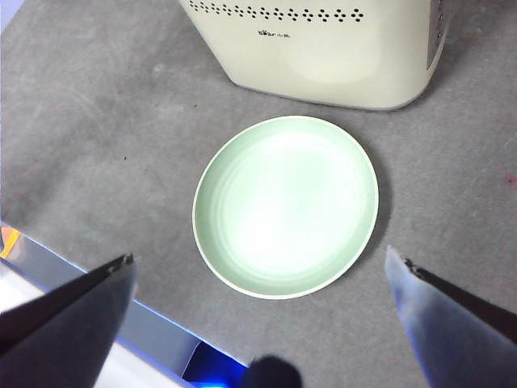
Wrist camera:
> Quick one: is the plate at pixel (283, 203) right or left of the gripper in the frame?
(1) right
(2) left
(1)
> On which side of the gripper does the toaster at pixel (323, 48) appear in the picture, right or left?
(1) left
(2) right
(2)
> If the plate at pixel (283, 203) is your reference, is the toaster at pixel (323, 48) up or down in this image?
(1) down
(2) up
(2)
